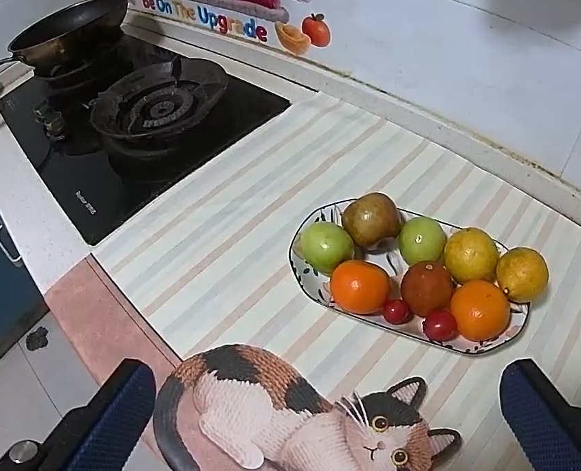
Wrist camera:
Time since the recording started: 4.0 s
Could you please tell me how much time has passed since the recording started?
4.0 seconds have passed since the recording started.

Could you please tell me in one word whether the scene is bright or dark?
Bright

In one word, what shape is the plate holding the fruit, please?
Oval

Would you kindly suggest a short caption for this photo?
Fruit plate beside a kitchen stove

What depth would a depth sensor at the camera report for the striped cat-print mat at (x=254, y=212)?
Roughly 55.7cm from the viewpoint.

